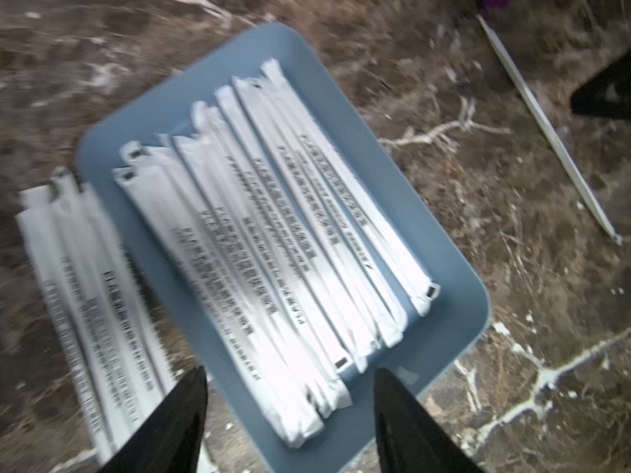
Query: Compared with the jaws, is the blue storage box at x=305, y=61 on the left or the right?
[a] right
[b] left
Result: a
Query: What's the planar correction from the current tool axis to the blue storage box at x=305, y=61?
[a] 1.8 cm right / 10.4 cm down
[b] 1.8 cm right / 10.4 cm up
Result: b
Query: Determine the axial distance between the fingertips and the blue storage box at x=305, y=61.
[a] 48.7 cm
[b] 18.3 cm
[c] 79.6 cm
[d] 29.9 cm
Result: b
